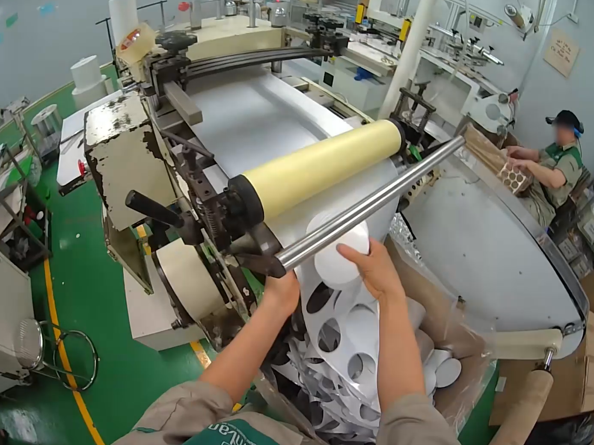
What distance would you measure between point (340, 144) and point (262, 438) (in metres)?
0.487

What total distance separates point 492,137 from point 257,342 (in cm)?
196.1

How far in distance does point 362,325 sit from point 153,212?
1.900ft

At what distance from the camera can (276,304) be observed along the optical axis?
377 mm

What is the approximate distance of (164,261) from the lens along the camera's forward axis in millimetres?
397

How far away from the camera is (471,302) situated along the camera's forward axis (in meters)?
0.721

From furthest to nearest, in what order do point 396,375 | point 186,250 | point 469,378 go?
point 469,378 > point 186,250 > point 396,375

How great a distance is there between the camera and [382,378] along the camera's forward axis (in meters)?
0.338

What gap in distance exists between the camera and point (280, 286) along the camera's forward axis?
1.250 ft

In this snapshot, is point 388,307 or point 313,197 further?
point 313,197

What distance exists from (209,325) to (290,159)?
0.437 metres

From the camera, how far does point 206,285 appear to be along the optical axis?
1.333 ft

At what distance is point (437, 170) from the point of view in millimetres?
690

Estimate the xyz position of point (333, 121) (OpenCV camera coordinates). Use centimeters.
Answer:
(9.6, -26.5, 65.1)

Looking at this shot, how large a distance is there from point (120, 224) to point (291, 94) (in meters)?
0.582

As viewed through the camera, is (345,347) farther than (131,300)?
No

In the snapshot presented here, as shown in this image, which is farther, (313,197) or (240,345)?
(313,197)

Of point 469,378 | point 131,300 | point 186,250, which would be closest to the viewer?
point 186,250

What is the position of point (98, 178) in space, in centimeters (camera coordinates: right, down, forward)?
(-40.1, -9.0, 41.8)

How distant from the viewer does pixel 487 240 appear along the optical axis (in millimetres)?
633

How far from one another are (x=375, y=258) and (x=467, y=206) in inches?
18.01

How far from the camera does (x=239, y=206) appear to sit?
0.392 metres

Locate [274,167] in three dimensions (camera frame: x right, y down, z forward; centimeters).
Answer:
(-3.6, -8.7, 41.4)
